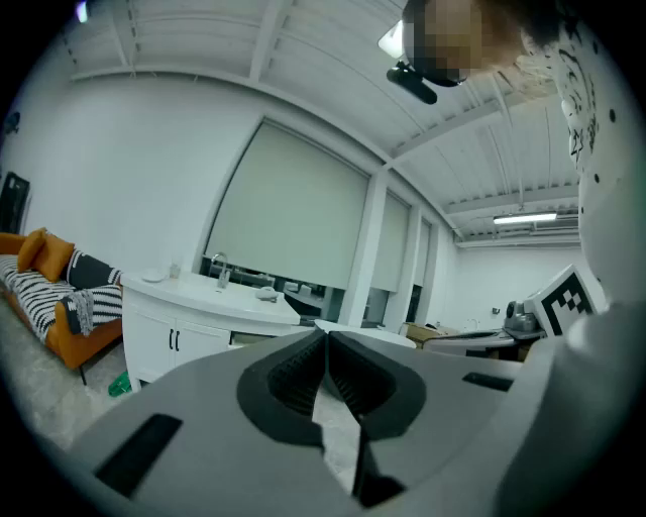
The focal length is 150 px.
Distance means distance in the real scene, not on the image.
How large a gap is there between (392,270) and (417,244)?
65.0 cm

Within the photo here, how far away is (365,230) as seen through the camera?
1846 mm

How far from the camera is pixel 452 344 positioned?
0.111 m

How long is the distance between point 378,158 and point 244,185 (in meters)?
1.795

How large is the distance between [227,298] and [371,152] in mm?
2366

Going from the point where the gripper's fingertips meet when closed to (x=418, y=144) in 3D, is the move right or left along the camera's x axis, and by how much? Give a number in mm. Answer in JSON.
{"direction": "right", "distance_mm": 1148}

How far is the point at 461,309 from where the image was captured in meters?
2.923

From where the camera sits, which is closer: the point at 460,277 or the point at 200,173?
the point at 200,173

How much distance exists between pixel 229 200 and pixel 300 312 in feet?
5.507

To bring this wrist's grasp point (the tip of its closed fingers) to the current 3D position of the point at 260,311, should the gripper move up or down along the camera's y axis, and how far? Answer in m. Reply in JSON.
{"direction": "down", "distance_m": 0.243}

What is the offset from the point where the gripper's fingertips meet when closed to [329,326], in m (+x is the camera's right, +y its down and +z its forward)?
(0.041, 0.596, 1.225)

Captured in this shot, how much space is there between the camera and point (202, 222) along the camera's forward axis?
3.220 feet

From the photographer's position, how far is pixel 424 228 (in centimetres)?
285.5

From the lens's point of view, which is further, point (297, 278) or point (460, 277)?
point (460, 277)

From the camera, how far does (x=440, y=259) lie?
280.7cm

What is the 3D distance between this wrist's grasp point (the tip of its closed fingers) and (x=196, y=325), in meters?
0.884

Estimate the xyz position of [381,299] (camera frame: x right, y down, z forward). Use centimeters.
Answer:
(95.4, 71.8, 242.0)

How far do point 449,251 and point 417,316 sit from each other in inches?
72.04

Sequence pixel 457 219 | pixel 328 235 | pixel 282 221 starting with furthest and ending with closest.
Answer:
pixel 457 219 → pixel 328 235 → pixel 282 221

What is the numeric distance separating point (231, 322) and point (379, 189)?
85.16 inches

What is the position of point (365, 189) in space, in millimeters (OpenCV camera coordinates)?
(587, -954, 2005)

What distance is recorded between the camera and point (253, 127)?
1.178 m

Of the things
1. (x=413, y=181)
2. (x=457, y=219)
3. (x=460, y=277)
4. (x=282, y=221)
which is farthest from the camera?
(x=460, y=277)

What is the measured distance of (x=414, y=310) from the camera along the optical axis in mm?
2776

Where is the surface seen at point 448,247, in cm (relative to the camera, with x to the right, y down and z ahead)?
(300.8, -21.5, 308.2)

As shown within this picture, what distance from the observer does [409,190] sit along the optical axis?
87.81 inches

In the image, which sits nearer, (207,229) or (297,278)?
(207,229)
